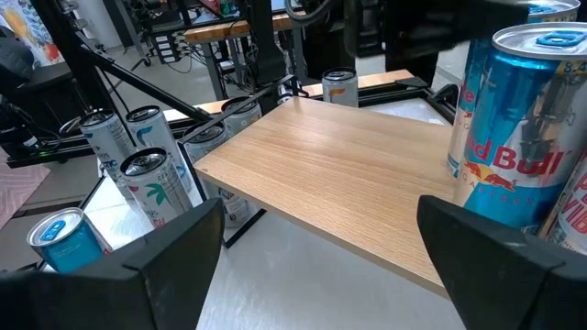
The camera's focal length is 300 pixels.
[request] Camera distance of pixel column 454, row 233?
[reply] ~85 mm
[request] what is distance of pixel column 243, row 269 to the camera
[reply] ~394 mm
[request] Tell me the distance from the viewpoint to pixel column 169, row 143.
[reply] ~481 mm
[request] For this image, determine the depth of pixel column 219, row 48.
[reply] ~2146 mm
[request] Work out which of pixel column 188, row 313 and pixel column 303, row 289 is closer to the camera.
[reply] pixel column 188, row 313
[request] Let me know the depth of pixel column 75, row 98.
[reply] ~2614 mm
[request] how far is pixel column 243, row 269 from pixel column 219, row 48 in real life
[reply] ~2060 mm
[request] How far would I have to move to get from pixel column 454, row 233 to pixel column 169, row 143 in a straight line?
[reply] ~469 mm
